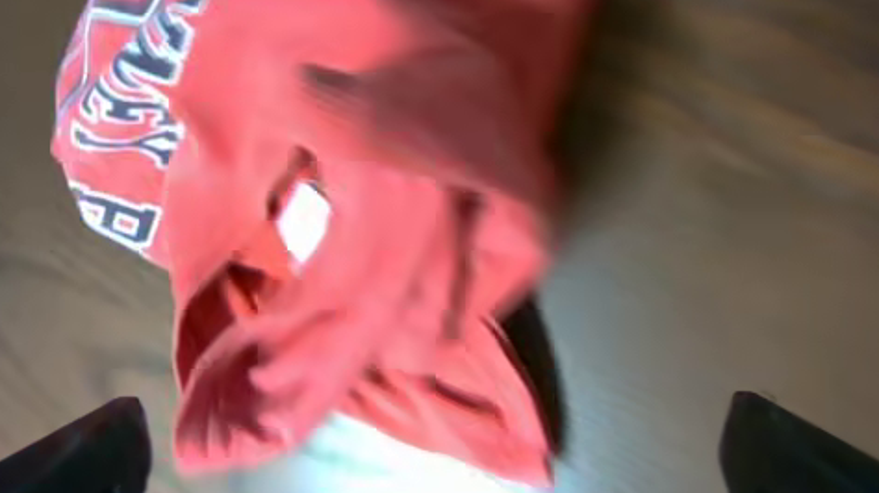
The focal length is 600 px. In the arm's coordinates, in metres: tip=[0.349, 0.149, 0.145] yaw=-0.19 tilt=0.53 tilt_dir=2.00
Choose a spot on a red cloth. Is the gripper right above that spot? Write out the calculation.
Red cloth: at (343, 60)
Where the gripper would land: (556, 309)
Offset right in the picture ≈ -0.052 m
Offset up in the picture ≈ 0.083 m
Picture right, in the arm's axes = (cos(yaw), sin(yaw)) = (cos(-0.19), sin(-0.19)) = (0.982, -0.189)
Picture up, in the arm's axes = (-sin(yaw), cos(yaw)) = (0.189, 0.982)
Move = offset right * picture right + offset up * picture up = -0.052 * (0.982, -0.189) + 0.083 * (0.189, 0.982) = (-0.035, 0.091) m
Target = tip + move = (0.349, 0.149) + (-0.035, 0.091) = (0.314, 0.240) m
Length of the move = sqrt((-0.035)^2 + 0.091^2) = 0.097 m
Lined up (within 0.02 m)? 0.097 >= 0.02, so no
